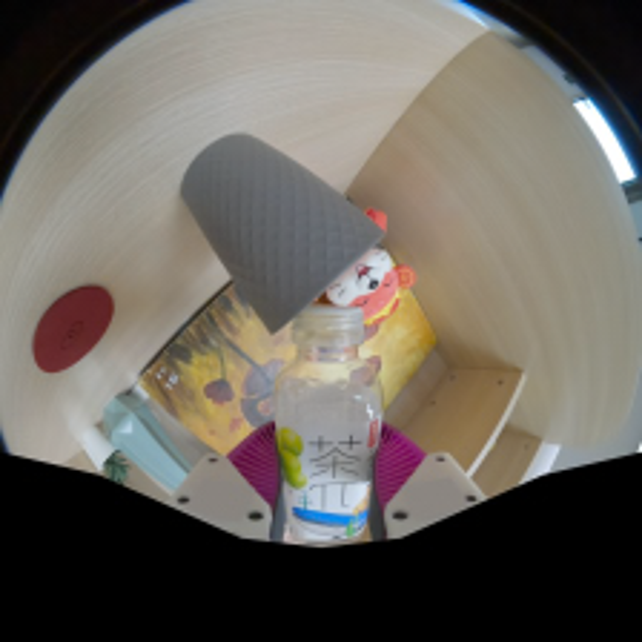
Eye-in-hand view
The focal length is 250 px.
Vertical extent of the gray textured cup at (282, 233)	101 mm
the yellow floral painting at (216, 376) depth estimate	364 mm
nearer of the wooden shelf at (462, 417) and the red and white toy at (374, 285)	The red and white toy
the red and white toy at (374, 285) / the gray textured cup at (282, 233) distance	259 mm
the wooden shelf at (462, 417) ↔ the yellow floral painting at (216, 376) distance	482 mm
